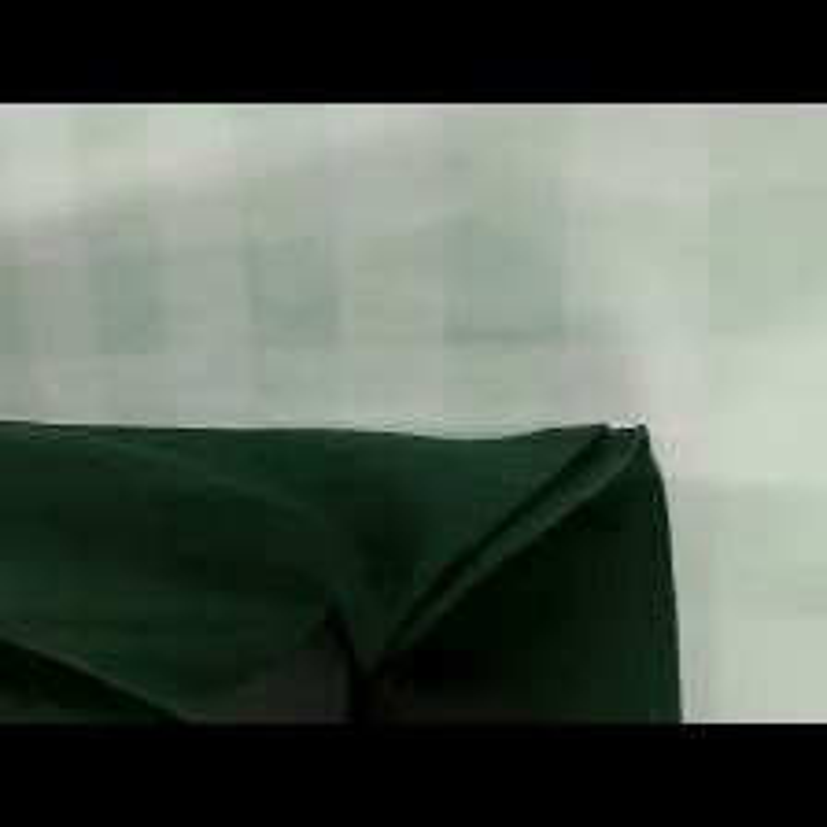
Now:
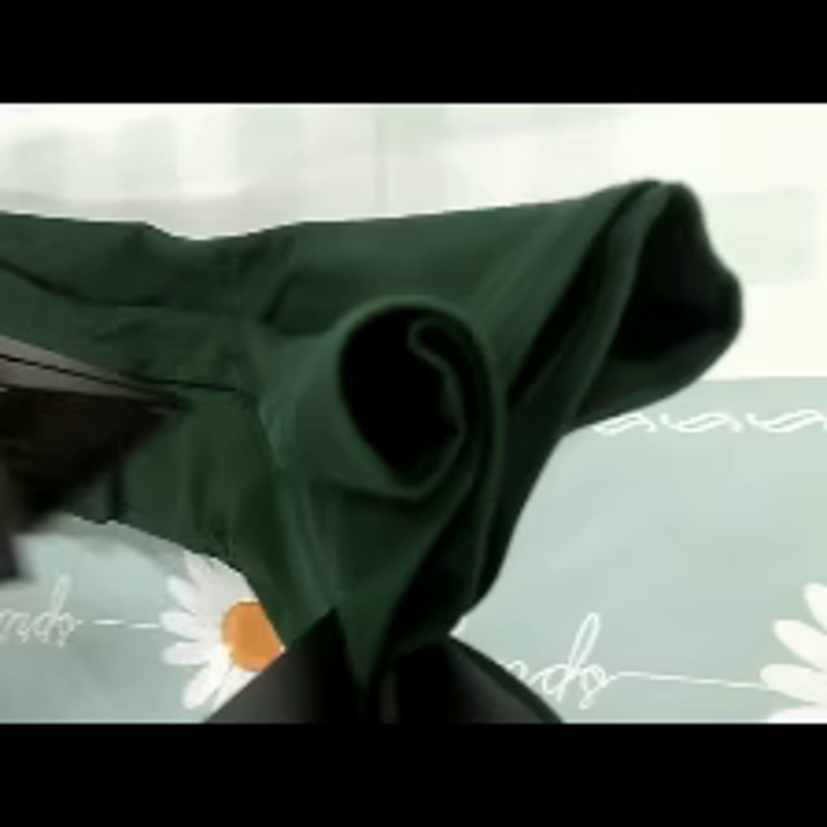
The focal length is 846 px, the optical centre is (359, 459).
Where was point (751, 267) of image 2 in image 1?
out of view
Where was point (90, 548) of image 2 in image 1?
out of view
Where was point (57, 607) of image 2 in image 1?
out of view
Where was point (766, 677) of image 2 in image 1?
out of view
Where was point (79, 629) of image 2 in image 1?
out of view
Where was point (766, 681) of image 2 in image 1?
out of view
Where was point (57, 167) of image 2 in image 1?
out of view
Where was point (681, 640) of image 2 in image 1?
out of view
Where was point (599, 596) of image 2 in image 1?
out of view
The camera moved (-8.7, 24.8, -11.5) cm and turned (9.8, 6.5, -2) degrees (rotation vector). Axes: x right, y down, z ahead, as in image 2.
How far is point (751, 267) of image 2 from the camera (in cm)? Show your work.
Match in image 1: out of view, so can't triangulate
Estimated depth ≈ 37.7 cm
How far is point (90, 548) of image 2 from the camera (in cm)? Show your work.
Match in image 1: out of view, so can't triangulate
Estimated depth ≈ 52.3 cm
